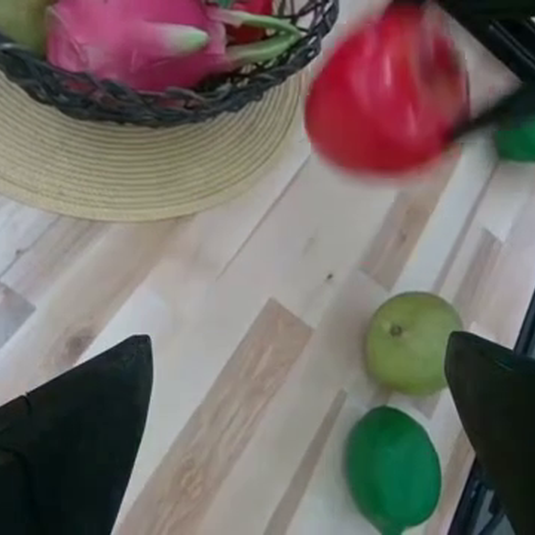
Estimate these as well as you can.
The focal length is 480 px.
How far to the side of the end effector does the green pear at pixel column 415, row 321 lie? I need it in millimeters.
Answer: About 110 millimeters to the right.
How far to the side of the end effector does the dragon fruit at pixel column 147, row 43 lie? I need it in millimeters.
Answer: About 77 millimeters to the left.
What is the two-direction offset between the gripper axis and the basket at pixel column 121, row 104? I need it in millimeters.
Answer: The gripper should go 93 millimeters to the left and 52 millimeters up.
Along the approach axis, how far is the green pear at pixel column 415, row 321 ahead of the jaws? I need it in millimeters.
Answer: Estimated 234 millimeters.
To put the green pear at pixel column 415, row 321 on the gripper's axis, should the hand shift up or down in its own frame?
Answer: It's down in the gripper's frame.
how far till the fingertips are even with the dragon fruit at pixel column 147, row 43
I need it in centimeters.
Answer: The dragon fruit at pixel column 147, row 43: 22.4 centimeters.
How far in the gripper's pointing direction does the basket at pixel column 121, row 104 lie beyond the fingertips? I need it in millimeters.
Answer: 212 millimeters more.
